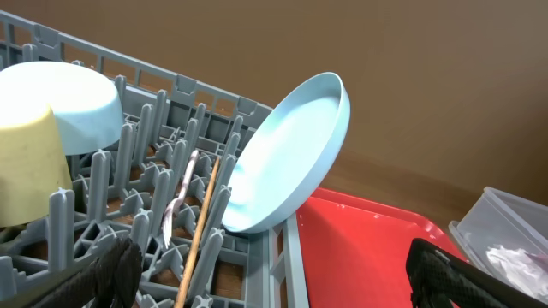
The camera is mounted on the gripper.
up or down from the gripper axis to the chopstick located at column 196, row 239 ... down
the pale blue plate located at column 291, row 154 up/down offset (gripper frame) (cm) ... 6.3 down
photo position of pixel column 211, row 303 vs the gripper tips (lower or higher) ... lower
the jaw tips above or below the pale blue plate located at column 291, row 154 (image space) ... below
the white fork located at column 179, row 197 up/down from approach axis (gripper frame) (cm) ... 9.3 down
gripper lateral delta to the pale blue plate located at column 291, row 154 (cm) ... 1.9 right
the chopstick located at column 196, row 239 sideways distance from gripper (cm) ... 7.4 left
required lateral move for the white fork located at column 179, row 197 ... left
